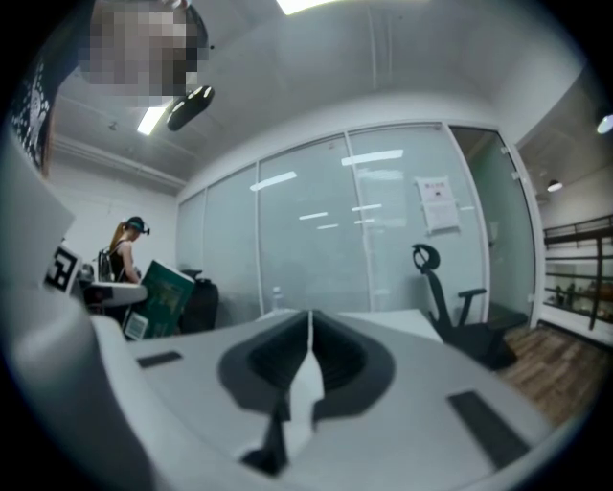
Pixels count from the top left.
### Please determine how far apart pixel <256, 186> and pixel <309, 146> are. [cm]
77.0 centimeters

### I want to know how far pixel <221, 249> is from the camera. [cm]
170.6 centimeters

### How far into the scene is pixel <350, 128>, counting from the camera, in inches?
48.3 inches

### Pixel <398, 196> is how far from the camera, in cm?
107.0 centimeters

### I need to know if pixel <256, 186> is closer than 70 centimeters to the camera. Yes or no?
No

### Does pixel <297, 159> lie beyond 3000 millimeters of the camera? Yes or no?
No

